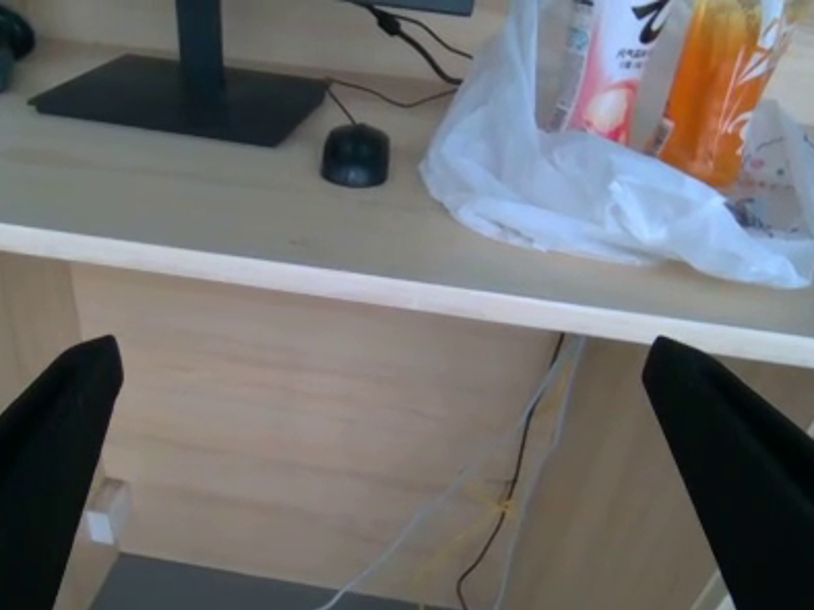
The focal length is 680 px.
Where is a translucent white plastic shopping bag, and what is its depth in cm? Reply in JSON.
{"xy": [556, 193], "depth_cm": 42.7}
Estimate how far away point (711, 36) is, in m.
0.484
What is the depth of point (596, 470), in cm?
82.3
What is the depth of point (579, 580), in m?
0.835
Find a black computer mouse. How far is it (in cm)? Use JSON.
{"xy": [354, 164], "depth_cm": 51.2}
